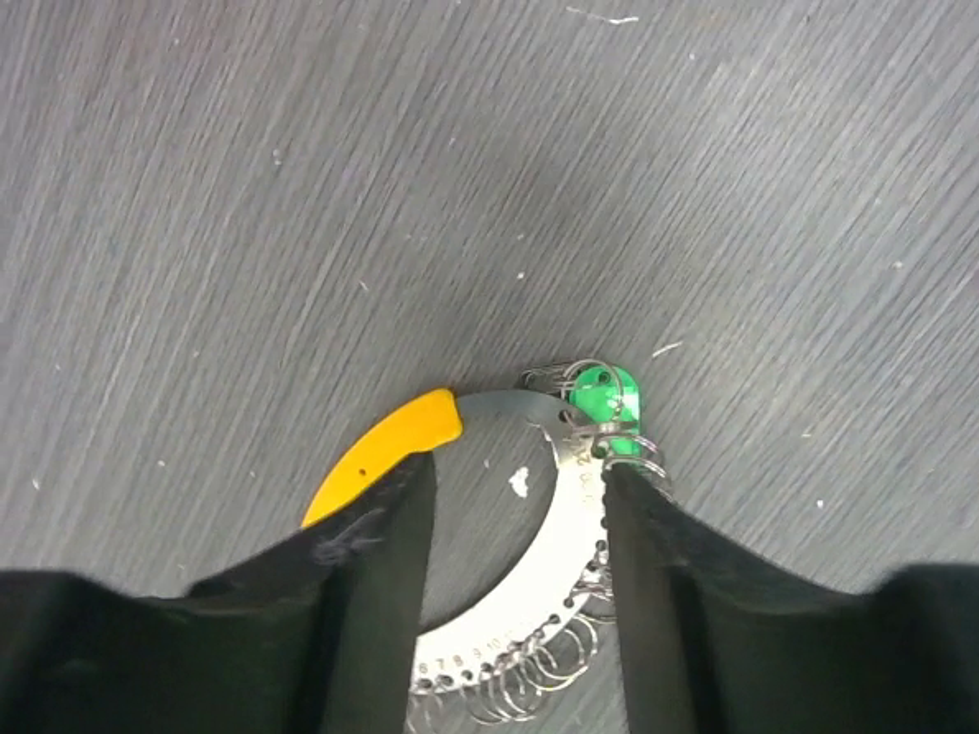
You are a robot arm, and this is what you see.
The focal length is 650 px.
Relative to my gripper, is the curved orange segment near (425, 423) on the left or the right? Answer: left
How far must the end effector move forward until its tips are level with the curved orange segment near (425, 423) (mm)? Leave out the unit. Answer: 44
